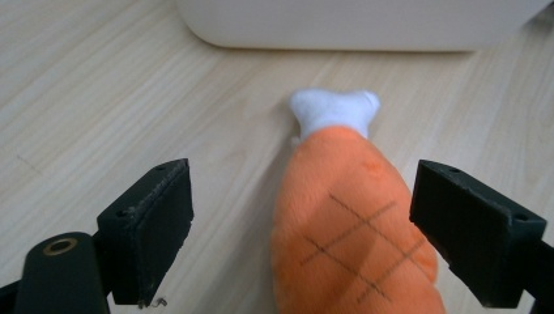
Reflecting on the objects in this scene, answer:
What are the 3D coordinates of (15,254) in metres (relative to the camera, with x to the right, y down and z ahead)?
(-0.132, 0.050, 0.143)

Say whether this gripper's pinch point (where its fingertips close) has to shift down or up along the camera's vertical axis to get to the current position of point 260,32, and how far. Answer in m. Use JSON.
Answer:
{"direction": "up", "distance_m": 0.086}

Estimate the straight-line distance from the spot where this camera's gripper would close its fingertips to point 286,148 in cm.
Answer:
6.8

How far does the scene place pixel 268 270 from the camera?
0.503ft

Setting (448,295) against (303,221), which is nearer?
(303,221)

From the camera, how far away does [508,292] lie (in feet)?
0.215

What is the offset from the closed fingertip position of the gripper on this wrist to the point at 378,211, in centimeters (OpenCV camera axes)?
(3.3, 1.7, 0.8)

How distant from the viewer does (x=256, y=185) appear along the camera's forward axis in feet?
0.554

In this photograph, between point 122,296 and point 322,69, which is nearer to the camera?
point 122,296

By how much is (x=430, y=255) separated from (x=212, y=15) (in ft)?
0.559

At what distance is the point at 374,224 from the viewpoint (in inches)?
4.63

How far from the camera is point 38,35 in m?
0.187

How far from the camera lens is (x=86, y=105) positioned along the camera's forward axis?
6.86 inches

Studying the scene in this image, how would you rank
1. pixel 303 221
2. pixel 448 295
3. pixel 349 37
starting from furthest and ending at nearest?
pixel 349 37 → pixel 448 295 → pixel 303 221

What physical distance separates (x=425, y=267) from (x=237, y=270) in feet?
0.299

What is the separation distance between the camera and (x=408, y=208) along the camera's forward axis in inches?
4.88

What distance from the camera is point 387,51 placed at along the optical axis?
0.216m

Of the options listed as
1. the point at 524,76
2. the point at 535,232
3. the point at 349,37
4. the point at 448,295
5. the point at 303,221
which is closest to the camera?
the point at 535,232

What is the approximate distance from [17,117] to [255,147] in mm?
142

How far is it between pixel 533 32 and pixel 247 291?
31.1 centimetres

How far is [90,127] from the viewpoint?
17.0 cm

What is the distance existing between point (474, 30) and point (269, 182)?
173mm

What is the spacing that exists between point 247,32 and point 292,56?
3.9 centimetres

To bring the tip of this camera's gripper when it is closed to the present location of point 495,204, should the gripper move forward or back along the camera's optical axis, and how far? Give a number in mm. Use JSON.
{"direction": "back", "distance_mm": 46}

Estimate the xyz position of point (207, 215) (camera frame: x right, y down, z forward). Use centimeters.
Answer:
(-3.9, 3.3, 16.0)

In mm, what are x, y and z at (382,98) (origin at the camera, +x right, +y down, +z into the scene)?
(76, -41, 200)

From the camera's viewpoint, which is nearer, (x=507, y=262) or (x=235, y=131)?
(x=507, y=262)
